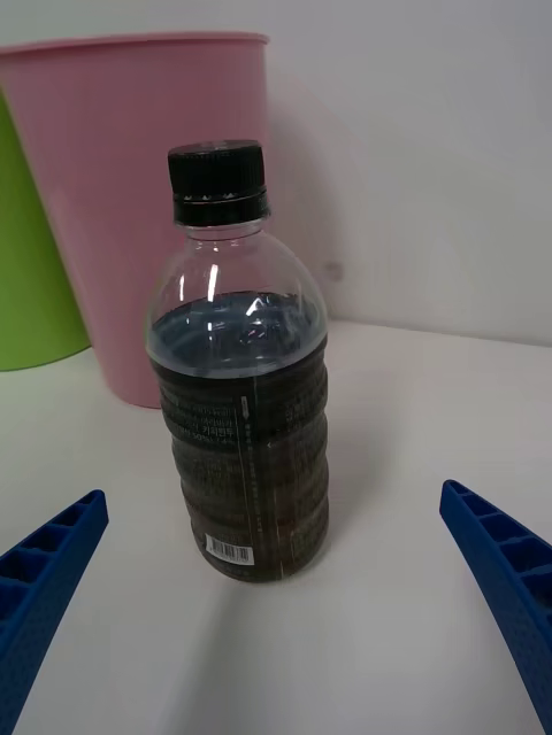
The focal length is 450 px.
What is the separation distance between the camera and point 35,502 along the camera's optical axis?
26.0 centimetres

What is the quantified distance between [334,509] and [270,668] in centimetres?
8.5

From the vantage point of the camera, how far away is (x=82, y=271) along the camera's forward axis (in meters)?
0.279

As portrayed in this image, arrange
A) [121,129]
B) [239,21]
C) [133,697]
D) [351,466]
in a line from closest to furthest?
[133,697]
[121,129]
[351,466]
[239,21]

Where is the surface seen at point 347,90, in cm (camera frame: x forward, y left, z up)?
(32.2, -5.5, 20.3)

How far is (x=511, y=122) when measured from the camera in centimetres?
29.8

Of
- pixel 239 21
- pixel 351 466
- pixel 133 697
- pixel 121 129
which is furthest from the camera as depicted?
pixel 239 21

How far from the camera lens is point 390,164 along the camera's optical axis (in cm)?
33.7

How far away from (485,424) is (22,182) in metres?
0.358

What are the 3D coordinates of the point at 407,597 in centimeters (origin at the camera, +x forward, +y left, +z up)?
(19.8, -6.0, -10.0)

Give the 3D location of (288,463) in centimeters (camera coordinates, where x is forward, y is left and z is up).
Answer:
(17.0, -0.6, -3.5)

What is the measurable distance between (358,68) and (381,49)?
1.8cm

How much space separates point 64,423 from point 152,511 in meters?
0.116

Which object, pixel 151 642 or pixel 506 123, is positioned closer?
pixel 151 642

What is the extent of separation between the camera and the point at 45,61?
0.670 ft

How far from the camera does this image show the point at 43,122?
224 mm

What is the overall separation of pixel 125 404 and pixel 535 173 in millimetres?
332

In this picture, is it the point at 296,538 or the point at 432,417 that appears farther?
the point at 432,417

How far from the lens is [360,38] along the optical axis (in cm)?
30.3

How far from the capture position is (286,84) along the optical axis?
335 millimetres

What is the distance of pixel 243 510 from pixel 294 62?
0.318 m

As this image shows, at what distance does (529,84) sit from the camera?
0.284 metres

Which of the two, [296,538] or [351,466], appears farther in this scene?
[351,466]
